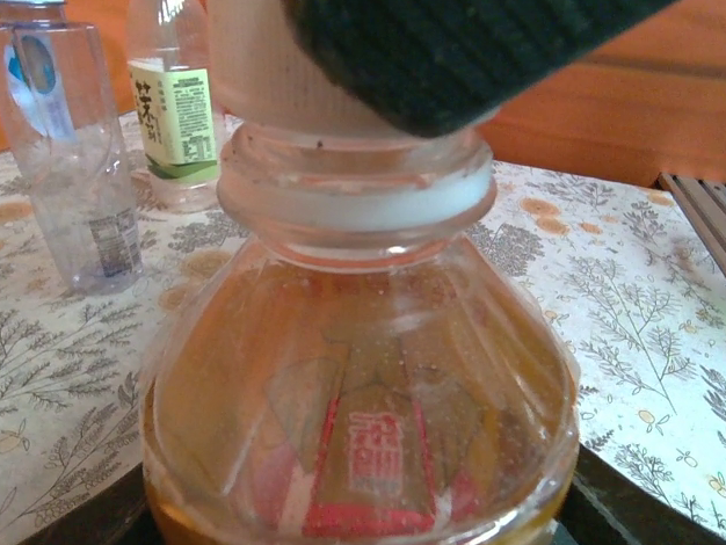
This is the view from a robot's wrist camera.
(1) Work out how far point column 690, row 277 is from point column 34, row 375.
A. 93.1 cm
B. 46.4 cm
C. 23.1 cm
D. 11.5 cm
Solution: B
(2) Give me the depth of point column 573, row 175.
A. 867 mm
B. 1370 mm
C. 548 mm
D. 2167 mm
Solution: C
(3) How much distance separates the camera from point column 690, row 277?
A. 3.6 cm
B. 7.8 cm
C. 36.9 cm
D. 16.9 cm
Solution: C
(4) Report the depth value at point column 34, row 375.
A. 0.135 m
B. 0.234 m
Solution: B
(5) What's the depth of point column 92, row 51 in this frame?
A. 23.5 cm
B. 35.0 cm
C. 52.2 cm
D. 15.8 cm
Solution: A
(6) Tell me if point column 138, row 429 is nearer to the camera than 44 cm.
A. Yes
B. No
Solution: A
